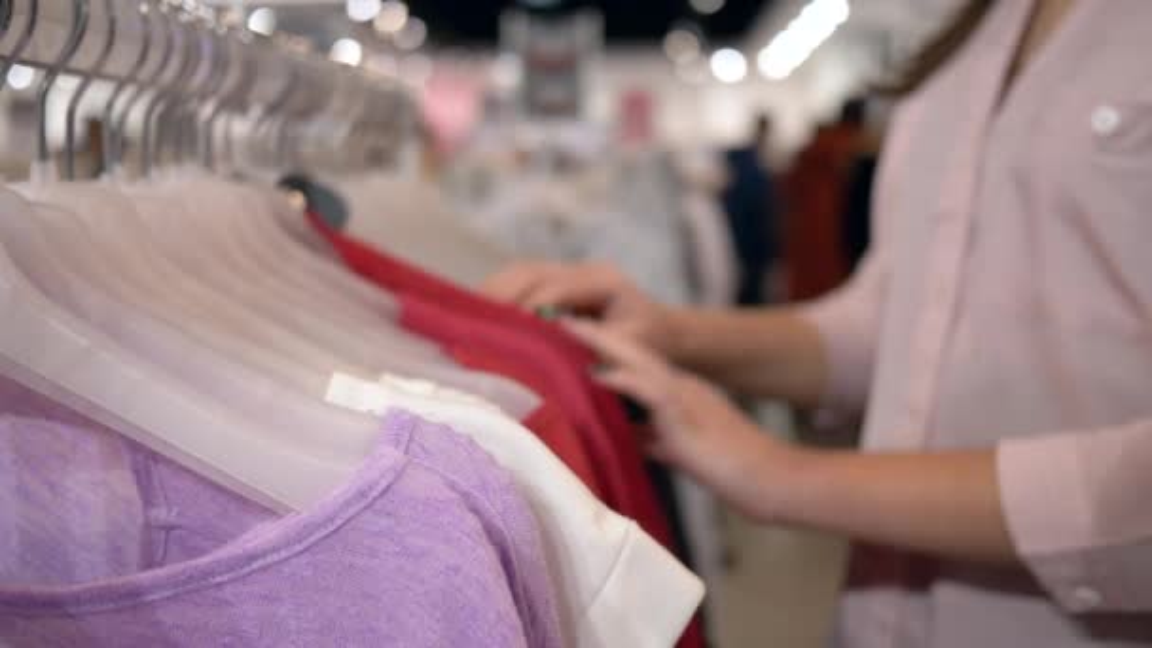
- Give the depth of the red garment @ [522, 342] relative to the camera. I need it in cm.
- 115.7 cm
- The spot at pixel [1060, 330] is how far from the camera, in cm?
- 120.6 cm
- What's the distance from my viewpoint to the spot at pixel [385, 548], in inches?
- 34.3 in
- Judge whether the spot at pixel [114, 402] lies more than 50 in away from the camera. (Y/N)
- N
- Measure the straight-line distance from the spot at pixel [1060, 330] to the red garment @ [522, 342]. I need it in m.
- 0.371 m
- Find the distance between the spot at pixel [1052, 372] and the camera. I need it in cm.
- 122.2 cm
